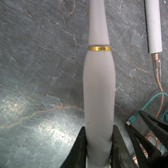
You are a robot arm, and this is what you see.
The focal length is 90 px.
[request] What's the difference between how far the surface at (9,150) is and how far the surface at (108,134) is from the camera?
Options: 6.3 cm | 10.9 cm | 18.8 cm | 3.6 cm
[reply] 6.3 cm
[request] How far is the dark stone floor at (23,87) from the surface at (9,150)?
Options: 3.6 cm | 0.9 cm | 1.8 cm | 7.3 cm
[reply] 7.3 cm
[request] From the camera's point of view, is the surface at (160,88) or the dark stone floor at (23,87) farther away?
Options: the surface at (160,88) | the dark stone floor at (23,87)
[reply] the surface at (160,88)
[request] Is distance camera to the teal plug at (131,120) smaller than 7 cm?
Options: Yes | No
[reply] No
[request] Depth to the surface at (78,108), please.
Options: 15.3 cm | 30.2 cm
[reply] 15.3 cm
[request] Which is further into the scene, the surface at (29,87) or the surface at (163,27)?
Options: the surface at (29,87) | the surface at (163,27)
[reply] the surface at (163,27)
